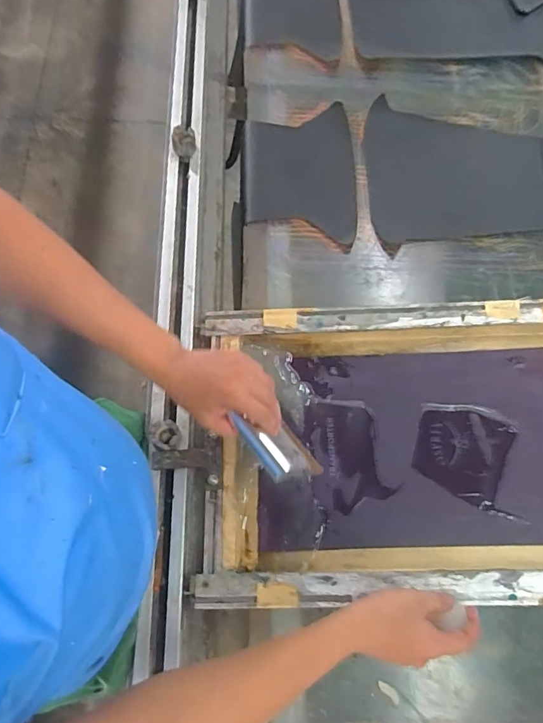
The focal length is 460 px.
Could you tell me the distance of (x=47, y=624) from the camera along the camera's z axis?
0.269 metres

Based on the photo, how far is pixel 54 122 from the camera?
1873 mm

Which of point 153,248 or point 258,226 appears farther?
point 153,248

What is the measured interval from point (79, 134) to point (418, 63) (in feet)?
4.454

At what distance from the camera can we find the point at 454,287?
0.749 meters

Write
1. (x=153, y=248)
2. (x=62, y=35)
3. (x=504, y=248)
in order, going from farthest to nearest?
(x=62, y=35), (x=153, y=248), (x=504, y=248)

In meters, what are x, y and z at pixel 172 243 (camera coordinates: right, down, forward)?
(-0.145, -0.166, 0.730)

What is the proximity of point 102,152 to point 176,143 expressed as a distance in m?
1.205

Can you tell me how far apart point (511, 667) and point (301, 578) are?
27.1cm

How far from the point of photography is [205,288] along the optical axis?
743mm

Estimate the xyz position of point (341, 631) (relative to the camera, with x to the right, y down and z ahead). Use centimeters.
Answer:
(6.3, 24.3, 37.9)

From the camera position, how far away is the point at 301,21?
41.56 inches

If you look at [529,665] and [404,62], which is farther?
[404,62]

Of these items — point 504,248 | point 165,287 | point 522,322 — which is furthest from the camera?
point 504,248

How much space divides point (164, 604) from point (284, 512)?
0.598ft

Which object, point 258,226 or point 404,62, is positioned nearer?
point 258,226

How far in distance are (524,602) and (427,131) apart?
0.793m

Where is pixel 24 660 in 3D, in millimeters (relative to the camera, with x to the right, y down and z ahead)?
(-152, 186, 266)

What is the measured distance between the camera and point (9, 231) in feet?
1.378

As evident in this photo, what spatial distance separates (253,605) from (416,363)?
385mm

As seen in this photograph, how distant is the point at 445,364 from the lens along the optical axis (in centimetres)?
63.7

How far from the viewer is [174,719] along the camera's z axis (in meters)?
0.293

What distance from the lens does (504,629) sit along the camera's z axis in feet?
1.664
